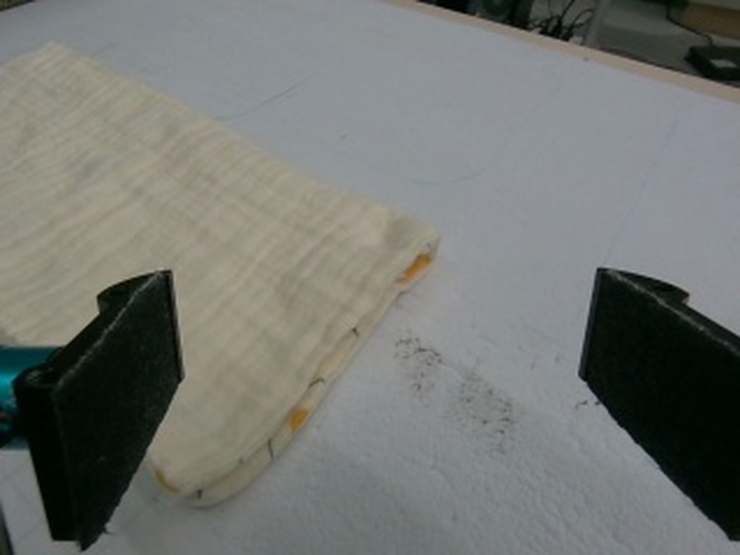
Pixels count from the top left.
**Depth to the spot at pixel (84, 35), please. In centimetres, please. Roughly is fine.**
It's about 35 cm away.

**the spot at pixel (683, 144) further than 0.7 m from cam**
No.

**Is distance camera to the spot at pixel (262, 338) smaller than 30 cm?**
Yes.

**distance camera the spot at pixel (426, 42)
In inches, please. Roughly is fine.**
Depth: 15 in.

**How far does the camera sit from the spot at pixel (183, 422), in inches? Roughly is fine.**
It's 6 in away.

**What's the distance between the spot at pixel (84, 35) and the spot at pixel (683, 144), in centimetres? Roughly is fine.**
Around 41 cm.

